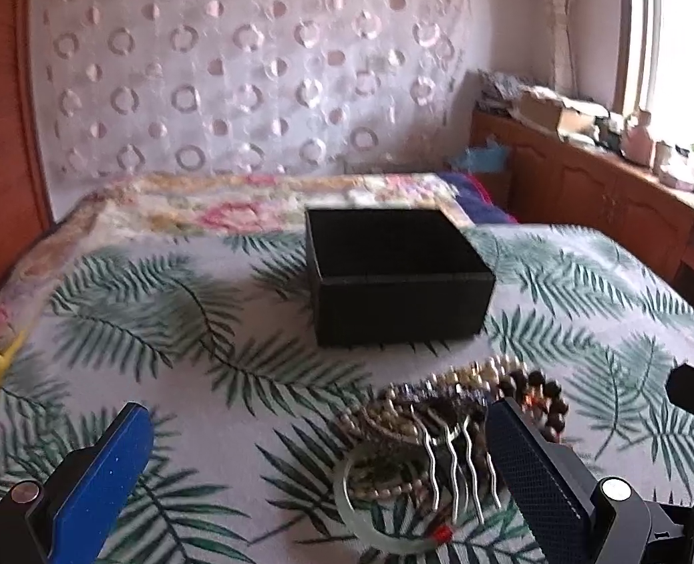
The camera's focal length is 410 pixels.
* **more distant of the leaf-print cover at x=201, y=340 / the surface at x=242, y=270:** surface at x=242, y=270
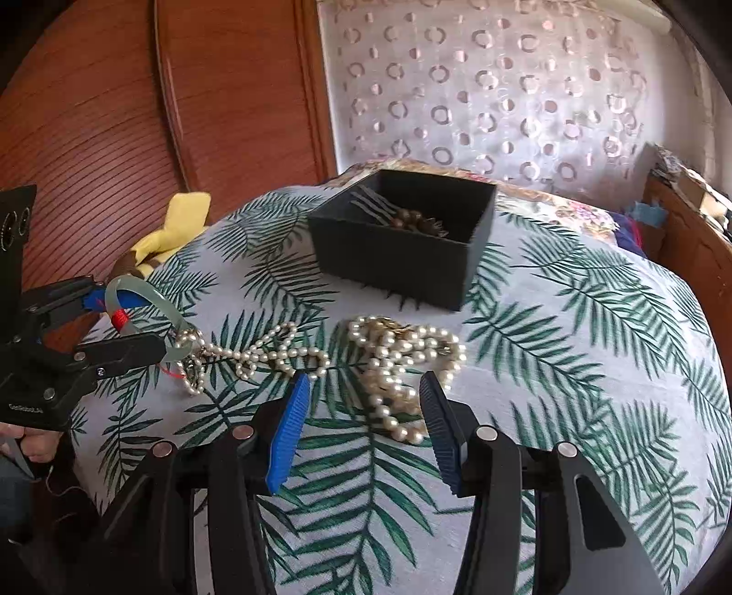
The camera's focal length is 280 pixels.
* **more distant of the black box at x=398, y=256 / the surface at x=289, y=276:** surface at x=289, y=276
